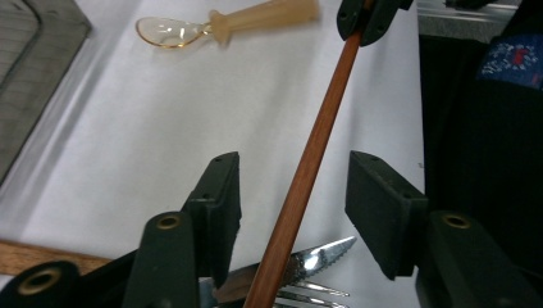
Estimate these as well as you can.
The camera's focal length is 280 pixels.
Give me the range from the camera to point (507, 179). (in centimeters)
18.9 cm, roughly.
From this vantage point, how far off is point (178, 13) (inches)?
Roughly 8.5 in.
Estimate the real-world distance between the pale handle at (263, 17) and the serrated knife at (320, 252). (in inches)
It's about 6.3 in.
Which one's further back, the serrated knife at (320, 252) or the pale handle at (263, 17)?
The pale handle lies farther out.
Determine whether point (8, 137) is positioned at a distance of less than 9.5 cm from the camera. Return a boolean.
False
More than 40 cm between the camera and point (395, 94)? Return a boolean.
False
